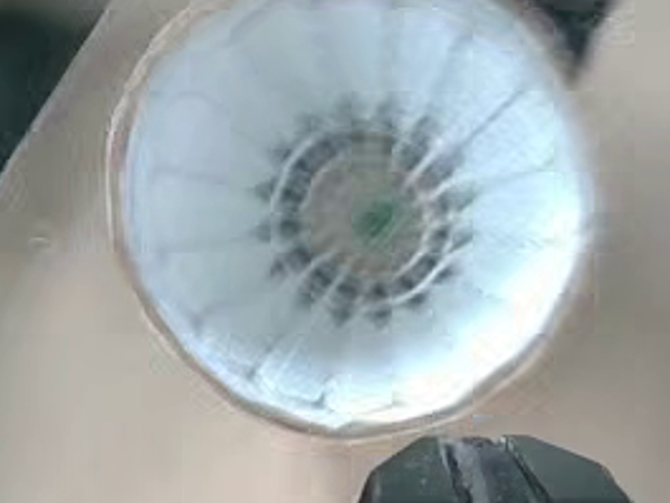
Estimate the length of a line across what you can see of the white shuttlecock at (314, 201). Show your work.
Physical size ≈ 8.0 cm
Endpoints: (124, 253), (581, 129)
Apparent size = sqrt((581 - 124)^2 + (253 - 129)^2) = 474 px
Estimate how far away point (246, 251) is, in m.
0.185
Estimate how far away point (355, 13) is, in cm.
16.6
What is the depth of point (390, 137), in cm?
18.6
